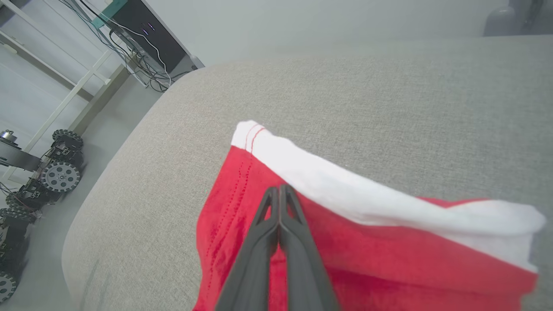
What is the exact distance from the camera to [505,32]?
0.346m

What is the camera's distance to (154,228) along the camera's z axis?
0.811ft

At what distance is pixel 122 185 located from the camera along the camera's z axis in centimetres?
34.6

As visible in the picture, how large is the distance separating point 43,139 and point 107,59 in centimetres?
81.9

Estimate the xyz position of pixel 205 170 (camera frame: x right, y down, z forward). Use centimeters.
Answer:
(-8.4, -0.2, 25.3)

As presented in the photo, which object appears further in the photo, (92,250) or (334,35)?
(334,35)

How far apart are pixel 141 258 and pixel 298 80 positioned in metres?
0.281

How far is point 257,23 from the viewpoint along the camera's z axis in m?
0.596

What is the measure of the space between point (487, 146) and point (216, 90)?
351 millimetres

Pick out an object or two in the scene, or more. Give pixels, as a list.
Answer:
- garment (367, 242)

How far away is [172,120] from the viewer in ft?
1.233

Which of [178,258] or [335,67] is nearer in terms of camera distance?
[178,258]

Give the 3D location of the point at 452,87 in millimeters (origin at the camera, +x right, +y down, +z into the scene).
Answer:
(144, -70, 167)

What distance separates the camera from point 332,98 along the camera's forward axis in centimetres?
21.7

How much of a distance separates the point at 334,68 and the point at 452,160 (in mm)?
166

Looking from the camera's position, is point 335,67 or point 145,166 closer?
point 335,67

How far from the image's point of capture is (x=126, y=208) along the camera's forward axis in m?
0.302

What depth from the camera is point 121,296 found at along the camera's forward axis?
0.229 meters
